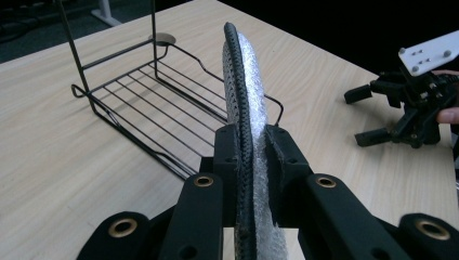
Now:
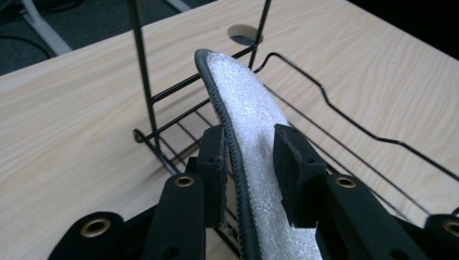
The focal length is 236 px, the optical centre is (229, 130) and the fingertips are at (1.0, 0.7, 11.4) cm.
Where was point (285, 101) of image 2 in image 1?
[188, 78]
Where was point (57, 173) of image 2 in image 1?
[21, 128]
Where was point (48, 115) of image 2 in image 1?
[9, 96]
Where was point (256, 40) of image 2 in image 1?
[153, 34]
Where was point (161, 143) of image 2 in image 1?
[95, 101]
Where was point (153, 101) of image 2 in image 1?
[83, 69]
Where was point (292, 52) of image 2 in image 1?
[197, 48]
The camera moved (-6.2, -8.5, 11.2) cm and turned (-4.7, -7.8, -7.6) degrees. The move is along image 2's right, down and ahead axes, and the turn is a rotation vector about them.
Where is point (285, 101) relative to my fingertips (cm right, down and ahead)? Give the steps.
Match in image 1: (188, 78)
Lens distortion: small
With the camera's turn undone = (188, 78) rotated by (4.7, 7.8, 7.6) degrees = (228, 55)
Parallax in x = 228 - 285 = -57 px
Pixels from centre = 228 - 229 = -1 px
Depth = (focal length * move right - pixels from centre * move ahead) / parallax = (236 * (-6.2) - (-1) * 11.2) / (-57) = (-1463.2 - (-11.2)) / (-57) = -1452 / (-57) = 25.5 cm
Right of the camera = (x - centre x) * depth / focal length = (285 - 229) * 25.5 / 236 = 6.1 cm
Down from the camera = (y - centre y) * depth / focal length = (101 - 130) * 25.5 / 236 = -3.1 cm
Offset = (right, down, depth) - fingertips = (6.1, -3.1, 25.5) - (1.0, 0.7, 11.4) = (5.1, -3.8, 14.1) cm
Between the fingers? no
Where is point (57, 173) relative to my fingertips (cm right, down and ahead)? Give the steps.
Match in image 1: (21, 128)
Lens distortion: small
With the camera's turn undone = (21, 128) rotated by (4.7, 7.8, 7.6) degrees = (74, 87)
Parallax in y = 87 - 173 = -86 px
Pixels from centre = 87 - 130 = -43 px
Depth = (focal length * move down - pixels from centre * move ahead) / parallax = (236 * (-8.5) - (-43) * 11.2) / (-86) = (-2006 - (-481.6)) / (-86) = -1524.4 / (-86) = 17.7 cm
Right of the camera = (x - centre x) * depth / focal length = (57 - 229) * 17.7 / 236 = -12.9 cm
Down from the camera = (y - centre y) * depth / focal length = (173 - 130) * 17.7 / 236 = 3.2 cm
Offset = (right, down, depth) - fingertips = (-12.9, 3.2, 17.7) - (1.0, 0.7, 11.4) = (-13.9, 2.5, 6.3) cm
Between the fingers? no
